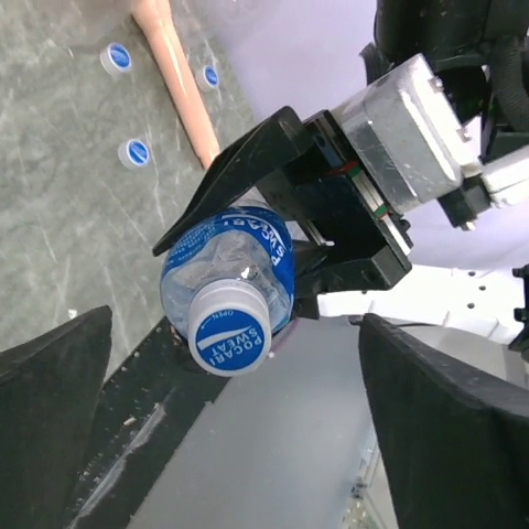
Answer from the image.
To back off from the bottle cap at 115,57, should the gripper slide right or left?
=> Right
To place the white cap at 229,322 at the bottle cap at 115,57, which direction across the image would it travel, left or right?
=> Left
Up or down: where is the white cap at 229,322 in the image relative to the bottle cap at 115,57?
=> Down
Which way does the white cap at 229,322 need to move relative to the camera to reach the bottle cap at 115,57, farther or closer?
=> Farther
